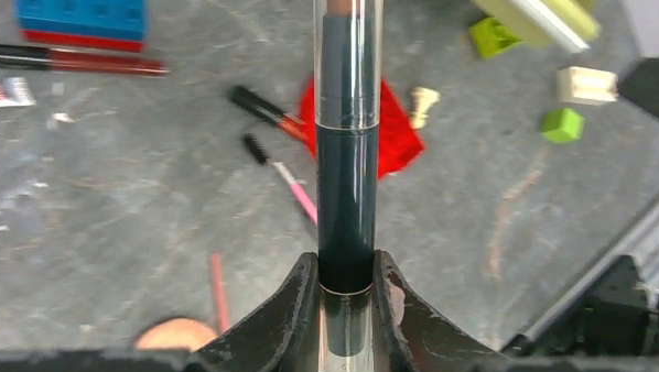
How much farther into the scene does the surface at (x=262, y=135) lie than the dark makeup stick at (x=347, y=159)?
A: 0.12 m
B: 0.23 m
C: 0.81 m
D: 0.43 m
B
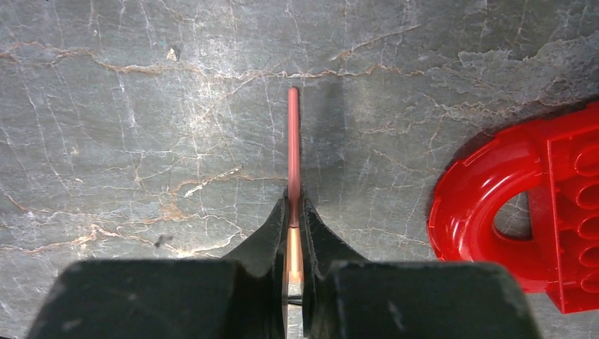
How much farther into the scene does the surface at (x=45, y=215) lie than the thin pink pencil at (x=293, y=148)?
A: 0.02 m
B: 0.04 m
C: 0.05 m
A
